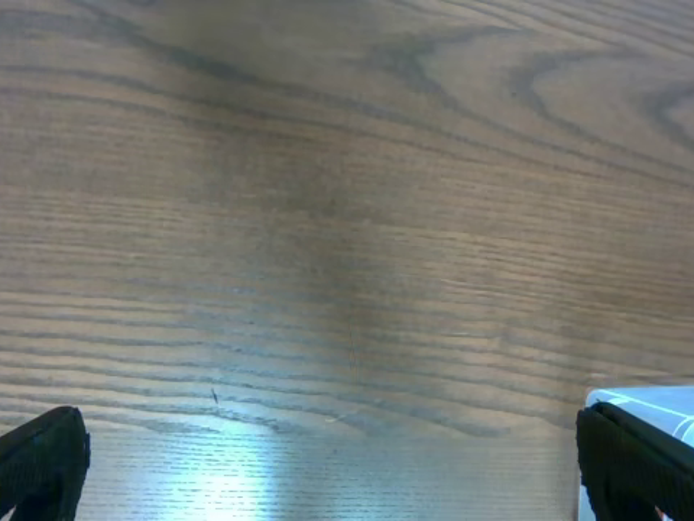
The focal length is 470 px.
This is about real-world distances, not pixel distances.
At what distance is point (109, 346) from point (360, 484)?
18.5 cm

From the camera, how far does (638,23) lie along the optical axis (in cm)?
35.1

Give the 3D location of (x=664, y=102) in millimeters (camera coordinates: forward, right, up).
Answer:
(355, 243, 121)

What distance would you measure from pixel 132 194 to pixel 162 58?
87 millimetres

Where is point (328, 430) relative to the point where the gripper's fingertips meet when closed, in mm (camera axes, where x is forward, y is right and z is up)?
(216, -12, -79)

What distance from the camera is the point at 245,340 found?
0.988ft

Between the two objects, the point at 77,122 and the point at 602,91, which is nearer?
the point at 77,122

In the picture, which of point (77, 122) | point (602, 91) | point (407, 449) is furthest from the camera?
point (602, 91)

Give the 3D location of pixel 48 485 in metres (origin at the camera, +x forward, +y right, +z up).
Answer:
(0.077, -0.049, -0.037)

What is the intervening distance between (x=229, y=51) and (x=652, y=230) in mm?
332

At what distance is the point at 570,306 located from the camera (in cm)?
34.1

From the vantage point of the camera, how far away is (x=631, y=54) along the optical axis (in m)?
0.350

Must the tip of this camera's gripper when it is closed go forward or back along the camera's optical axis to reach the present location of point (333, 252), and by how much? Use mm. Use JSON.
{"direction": "forward", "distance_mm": 216}

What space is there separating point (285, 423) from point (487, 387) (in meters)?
0.143

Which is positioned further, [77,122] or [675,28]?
[675,28]

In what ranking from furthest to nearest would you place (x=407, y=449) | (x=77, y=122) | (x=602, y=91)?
1. (x=602, y=91)
2. (x=407, y=449)
3. (x=77, y=122)

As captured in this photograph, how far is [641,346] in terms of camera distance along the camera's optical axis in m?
0.351

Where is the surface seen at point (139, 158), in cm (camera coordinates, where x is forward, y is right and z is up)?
(29.0, -12.8, 6.3)

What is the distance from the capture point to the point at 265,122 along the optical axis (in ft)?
0.995

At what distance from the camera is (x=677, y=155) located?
1.170 ft

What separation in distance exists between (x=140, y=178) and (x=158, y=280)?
0.063 metres

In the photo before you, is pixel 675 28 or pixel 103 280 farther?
pixel 675 28

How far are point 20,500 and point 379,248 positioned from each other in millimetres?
259

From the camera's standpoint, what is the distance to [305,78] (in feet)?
1.010

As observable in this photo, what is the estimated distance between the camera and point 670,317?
0.355 meters

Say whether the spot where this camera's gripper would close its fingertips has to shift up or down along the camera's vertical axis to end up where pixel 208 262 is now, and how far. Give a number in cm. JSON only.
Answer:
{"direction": "up", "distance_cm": 3.3}

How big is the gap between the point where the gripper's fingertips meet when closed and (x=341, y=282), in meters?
0.218
